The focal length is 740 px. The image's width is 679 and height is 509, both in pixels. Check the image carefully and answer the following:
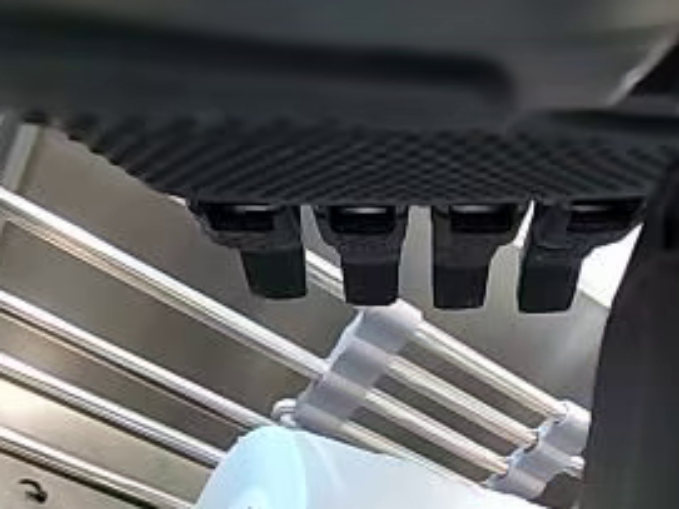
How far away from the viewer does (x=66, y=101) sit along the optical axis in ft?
0.199

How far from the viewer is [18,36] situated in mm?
53

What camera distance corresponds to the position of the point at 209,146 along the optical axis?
77mm

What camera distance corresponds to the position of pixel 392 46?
51mm

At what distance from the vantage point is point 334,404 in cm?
24.8

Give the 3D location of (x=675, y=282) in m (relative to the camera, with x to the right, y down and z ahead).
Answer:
(0.022, 0.002, 0.049)

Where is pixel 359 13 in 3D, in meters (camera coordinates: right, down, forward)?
(0.001, -0.014, 0.049)

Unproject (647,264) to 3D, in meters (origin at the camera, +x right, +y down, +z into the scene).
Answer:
(0.022, 0.001, 0.052)

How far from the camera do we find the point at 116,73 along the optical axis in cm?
5.6

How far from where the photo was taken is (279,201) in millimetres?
92

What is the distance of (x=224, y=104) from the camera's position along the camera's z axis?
5.9 cm

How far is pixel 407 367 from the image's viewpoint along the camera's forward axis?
0.251 meters

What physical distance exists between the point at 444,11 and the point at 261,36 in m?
0.011
